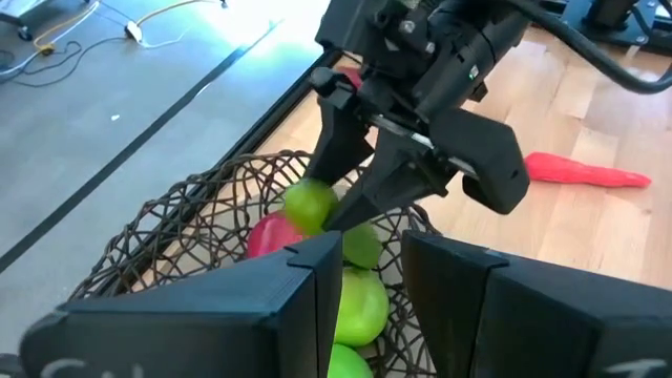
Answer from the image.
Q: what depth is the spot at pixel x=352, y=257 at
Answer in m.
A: 0.289 m.
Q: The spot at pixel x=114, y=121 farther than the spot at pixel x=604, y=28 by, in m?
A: 1.159 m.
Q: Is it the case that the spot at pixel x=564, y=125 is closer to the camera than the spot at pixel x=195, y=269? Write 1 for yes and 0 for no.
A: 0
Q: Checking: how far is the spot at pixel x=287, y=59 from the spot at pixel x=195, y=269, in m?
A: 1.807 m.
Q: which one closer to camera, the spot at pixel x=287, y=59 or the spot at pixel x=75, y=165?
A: The spot at pixel x=75, y=165.
